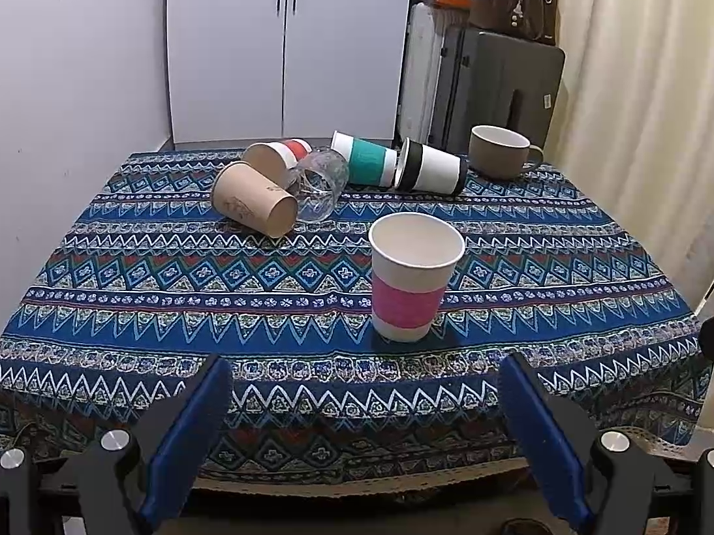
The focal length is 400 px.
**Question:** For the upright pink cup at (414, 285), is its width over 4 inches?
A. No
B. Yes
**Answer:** A.

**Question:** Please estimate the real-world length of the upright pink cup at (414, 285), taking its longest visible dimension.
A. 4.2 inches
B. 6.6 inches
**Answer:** A.

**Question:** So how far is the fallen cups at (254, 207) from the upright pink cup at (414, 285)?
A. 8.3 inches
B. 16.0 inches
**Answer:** A.

